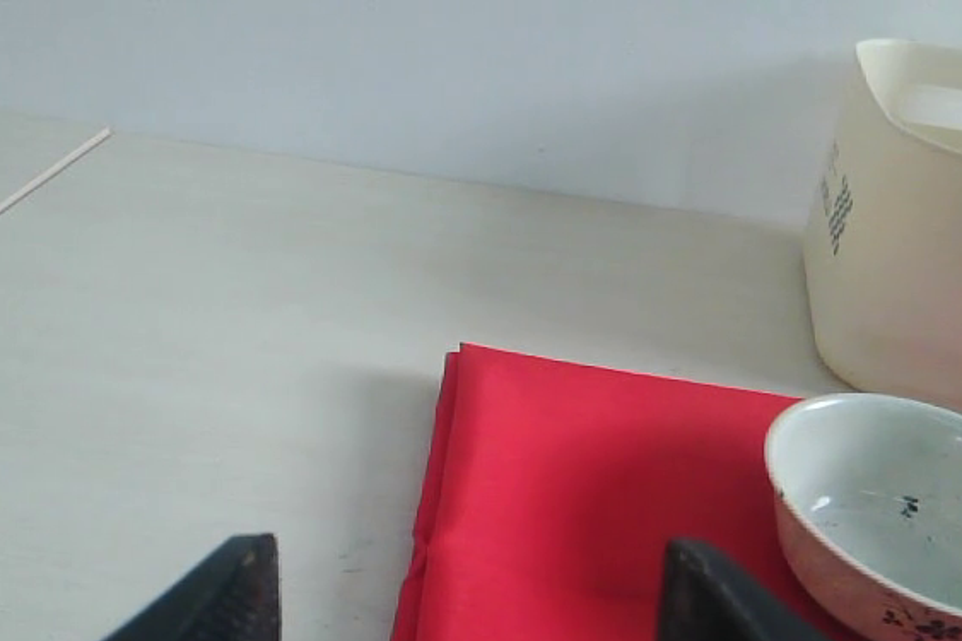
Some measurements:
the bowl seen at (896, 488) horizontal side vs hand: Right.
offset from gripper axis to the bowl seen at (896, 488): Right by 19 cm, down by 11 cm.
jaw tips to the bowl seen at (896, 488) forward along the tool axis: 24 cm.
